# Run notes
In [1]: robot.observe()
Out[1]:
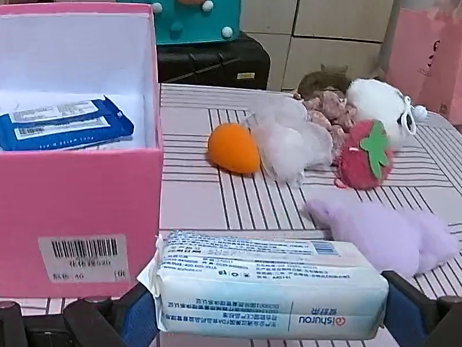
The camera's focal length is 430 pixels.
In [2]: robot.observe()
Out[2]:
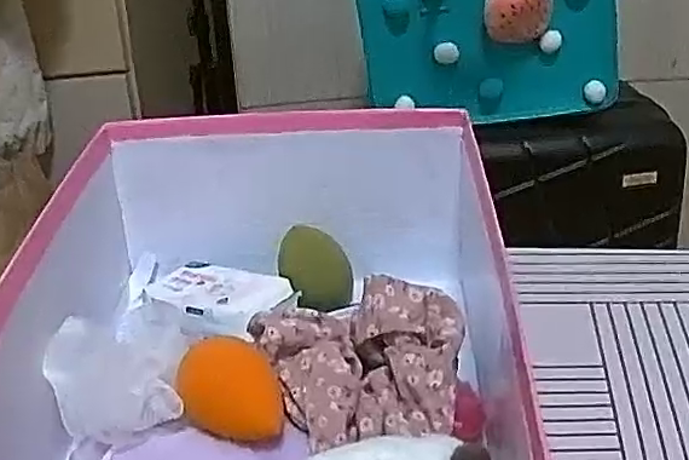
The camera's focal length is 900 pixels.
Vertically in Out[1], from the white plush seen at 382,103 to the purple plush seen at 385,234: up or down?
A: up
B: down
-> B: down
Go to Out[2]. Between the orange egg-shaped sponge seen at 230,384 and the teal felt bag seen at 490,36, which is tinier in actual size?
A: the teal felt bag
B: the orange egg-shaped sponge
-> B: the orange egg-shaped sponge
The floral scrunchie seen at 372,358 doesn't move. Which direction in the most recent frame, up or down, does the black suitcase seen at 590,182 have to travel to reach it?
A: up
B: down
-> B: down
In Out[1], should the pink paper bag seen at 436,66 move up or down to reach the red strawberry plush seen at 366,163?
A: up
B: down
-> B: down
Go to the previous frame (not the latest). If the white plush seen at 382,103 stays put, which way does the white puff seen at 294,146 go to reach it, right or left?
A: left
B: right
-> B: right
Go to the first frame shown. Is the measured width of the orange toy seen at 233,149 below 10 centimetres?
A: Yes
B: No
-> A: Yes
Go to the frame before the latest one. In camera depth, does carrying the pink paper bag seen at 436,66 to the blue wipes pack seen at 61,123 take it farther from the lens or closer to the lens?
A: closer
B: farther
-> A: closer
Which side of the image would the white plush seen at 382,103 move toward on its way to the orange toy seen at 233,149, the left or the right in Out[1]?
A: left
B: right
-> A: left
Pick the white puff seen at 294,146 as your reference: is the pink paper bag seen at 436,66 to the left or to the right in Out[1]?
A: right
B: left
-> A: right
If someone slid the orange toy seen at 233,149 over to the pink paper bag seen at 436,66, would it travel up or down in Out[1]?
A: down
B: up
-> B: up
